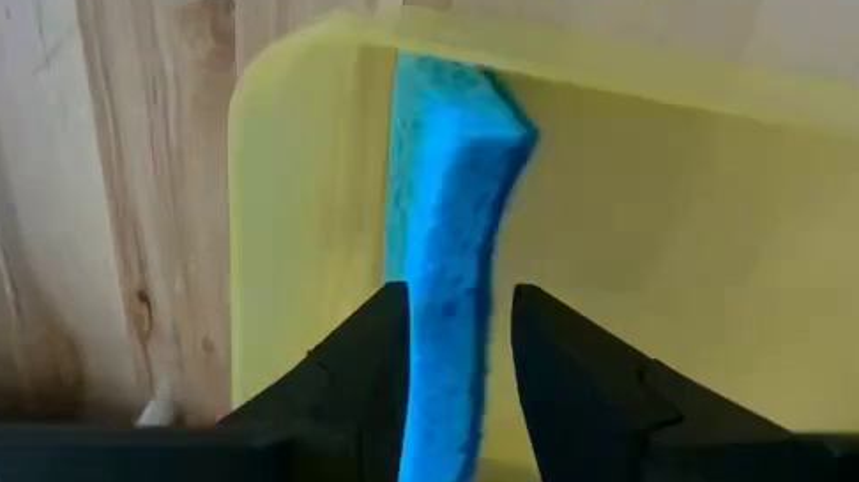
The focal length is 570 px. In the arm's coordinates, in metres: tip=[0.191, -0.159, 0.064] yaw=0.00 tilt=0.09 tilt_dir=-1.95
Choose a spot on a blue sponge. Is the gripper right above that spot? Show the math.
Blue sponge: pixel (462, 140)
Going straight down, the gripper lands at: (470, 315)
Error right in the picture ≈ -0.002 m
Error up in the picture ≈ 0.034 m
Picture right, in the arm's axes = (cos(yaw), sin(yaw)) = (cos(0.00), sin(0.00)) = (1.000, 0.000)
Picture up, in the arm's axes = (-sin(yaw), cos(yaw)) = (0.000, 1.000)
Move = error right × picture right + error up × picture up = -0.002 × (1.000, 0.000) + 0.034 × (0.000, 1.000) = (-0.002, 0.034) m
Target = tip + move = (0.191, -0.159) + (-0.002, 0.034) = (0.189, -0.125) m
Distance to move = √((-0.002)² + 0.034²) = 0.034 m
Lined up (within 0.02 m)? 0.034 ≥ 0.02, so no
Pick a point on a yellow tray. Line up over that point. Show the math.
Yellow tray: pixel (744, 207)
Going straight down, the gripper lands at: (470, 315)
Error right in the picture ≈ 0.083 m
Error up in the picture ≈ -0.005 m (measured in the arm's xy plane; from this camera angle, the point appears above the landing spot)
Picture right, in the arm's axes = (cos(yaw), sin(yaw)) = (cos(0.00), sin(0.00)) = (1.000, 0.000)
Picture up, in the arm's axes = (-sin(yaw), cos(yaw)) = (0.000, 1.000)
Move = error right × picture right + error up × picture up = 0.083 × (1.000, 0.000) + (-0.005) × (0.000, 1.000) = (0.083, -0.005) m
Target = tip + move = (0.191, -0.159) + (0.083, -0.005) = (0.274, -0.164) m
Distance to move = √(0.083² + (-0.005)²) = 0.083 m
Lined up already (within 0.02 m)? 0.083 ≥ 0.02, so no
